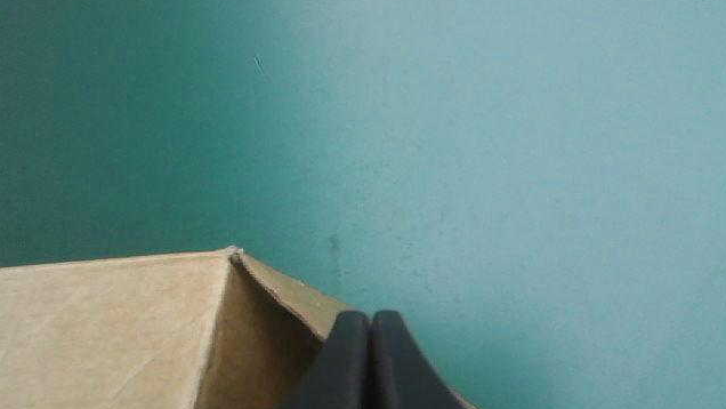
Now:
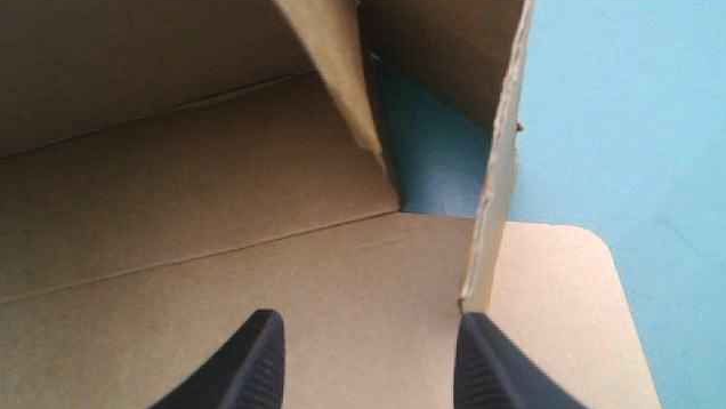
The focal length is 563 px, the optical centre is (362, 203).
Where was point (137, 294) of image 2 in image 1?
out of view
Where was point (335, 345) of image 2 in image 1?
out of view
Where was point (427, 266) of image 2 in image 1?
out of view
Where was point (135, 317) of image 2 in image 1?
out of view
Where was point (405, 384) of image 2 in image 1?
out of view
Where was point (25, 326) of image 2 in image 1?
out of view
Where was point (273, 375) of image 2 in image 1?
on the gripper
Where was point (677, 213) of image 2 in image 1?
out of view
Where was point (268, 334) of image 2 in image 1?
on the gripper
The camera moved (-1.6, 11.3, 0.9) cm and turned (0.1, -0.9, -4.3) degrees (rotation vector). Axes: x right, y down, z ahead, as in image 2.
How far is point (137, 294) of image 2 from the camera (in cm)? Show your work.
Same point in image 1: out of view, so can't triangulate
Depth by eye ≈ 31.9 cm
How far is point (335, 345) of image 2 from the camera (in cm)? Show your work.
Same point in image 1: out of view, so can't triangulate
Depth by eye ≈ 28.6 cm
